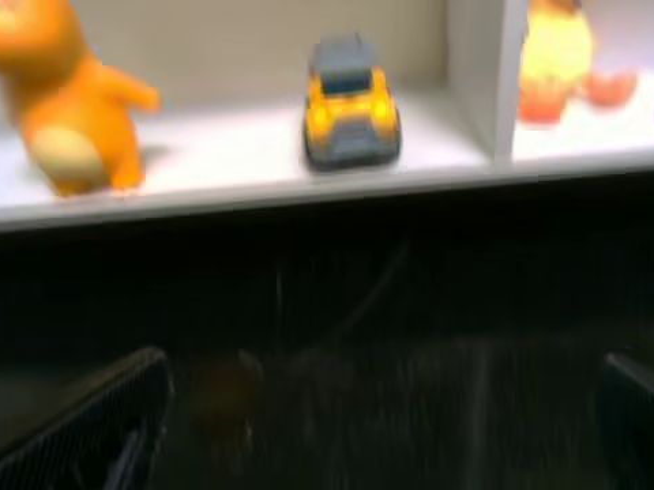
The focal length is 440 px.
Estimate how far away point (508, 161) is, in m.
0.274
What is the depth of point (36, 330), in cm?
35.1
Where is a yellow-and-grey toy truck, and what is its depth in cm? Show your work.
Pixel: (352, 117)
Endpoints: (341, 38), (356, 168)
Span in the image = √((356 - 341)² + (168 - 38)²) = 131 px
True span ≈ 8.8 cm
Distance = focal length × true span / span in the image = 440 × 8.8 / 131 = 29.6 cm
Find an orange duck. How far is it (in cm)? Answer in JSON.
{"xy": [51, 95], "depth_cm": 26.7}
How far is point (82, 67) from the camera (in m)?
0.273
